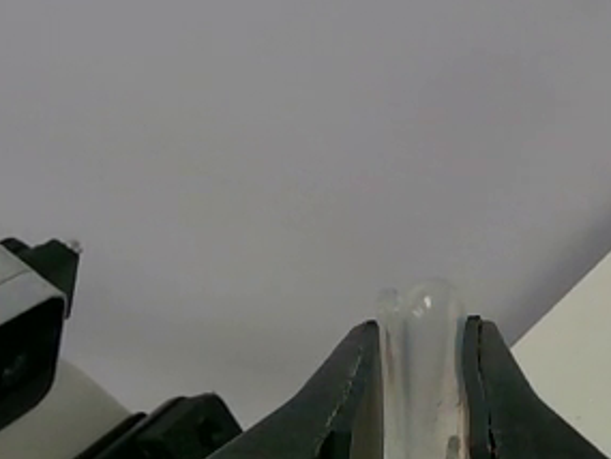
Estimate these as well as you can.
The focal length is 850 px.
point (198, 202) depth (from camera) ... 59.2 centimetres.
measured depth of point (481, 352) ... 12.3 centimetres.
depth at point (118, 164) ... 57.4 centimetres.
